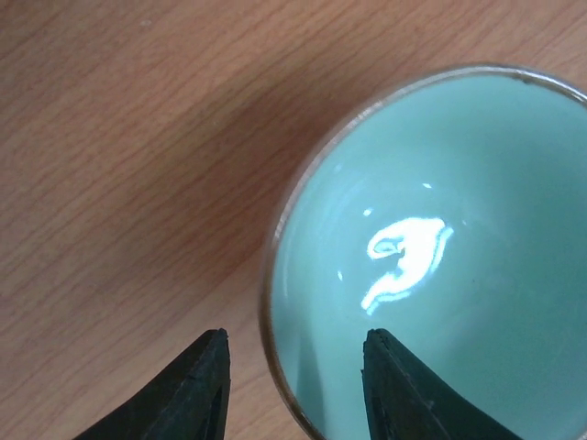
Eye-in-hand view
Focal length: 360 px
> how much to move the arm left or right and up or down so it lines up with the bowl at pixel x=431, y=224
2.1 in right, 0.5 in up.
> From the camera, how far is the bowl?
Approx. 5.5 in.
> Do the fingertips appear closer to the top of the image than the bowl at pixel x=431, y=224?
No.
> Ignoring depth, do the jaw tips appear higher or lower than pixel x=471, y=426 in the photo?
Higher.
